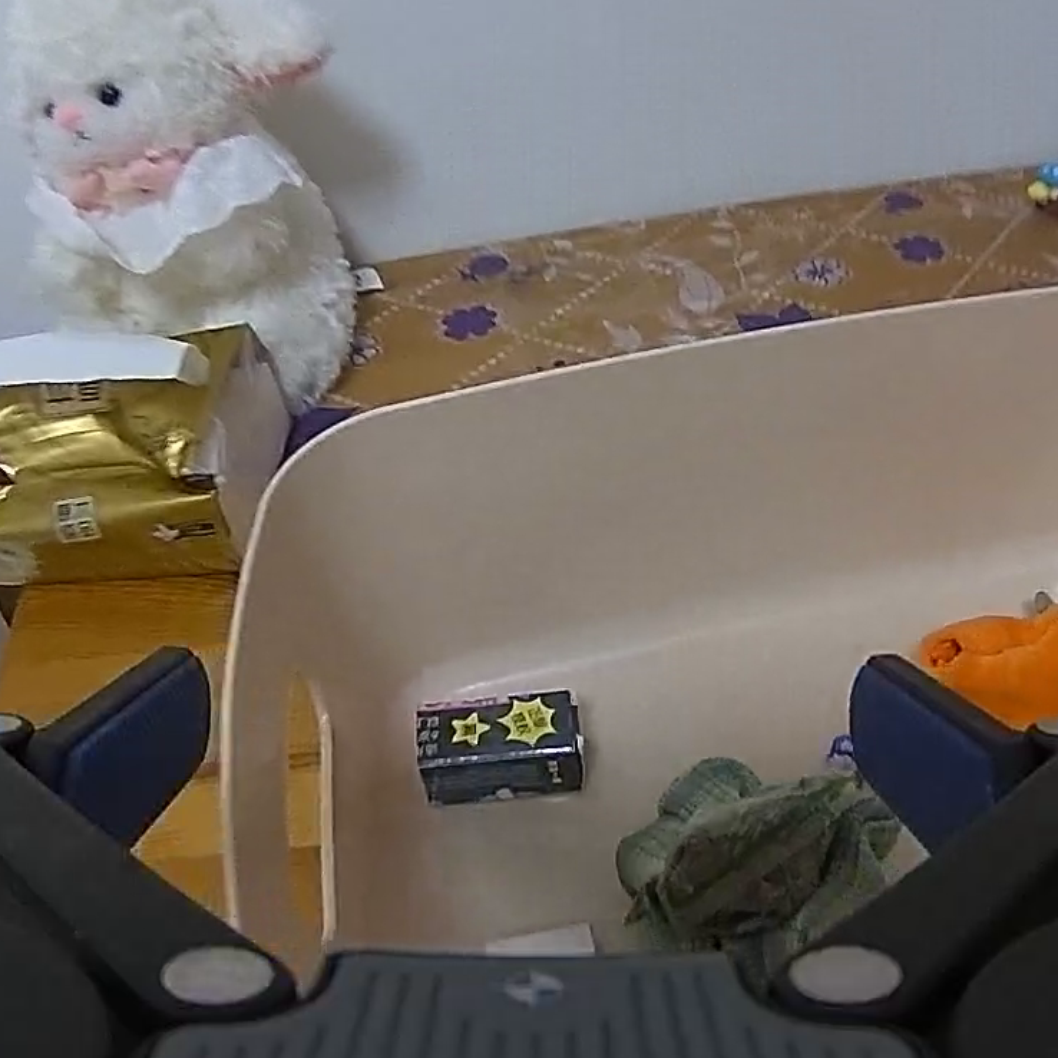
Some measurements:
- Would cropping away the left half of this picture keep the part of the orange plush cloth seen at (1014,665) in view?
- Yes
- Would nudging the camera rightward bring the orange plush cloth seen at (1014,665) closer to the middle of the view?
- Yes
